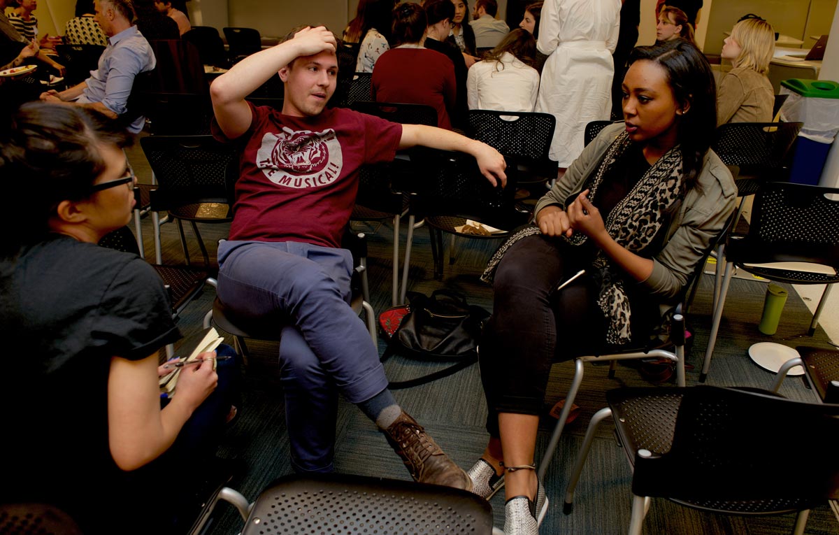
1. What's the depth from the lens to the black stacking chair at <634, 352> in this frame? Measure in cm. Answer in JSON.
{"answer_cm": 173.8}
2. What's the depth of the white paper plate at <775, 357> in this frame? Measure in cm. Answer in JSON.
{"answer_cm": 238.1}
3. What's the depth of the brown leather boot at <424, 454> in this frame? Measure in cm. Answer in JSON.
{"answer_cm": 152.9}
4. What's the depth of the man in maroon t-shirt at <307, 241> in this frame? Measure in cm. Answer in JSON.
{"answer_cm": 180.0}
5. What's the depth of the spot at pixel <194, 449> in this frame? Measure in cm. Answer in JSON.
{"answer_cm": 128.2}
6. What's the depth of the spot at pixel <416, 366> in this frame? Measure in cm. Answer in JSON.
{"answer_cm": 232.0}
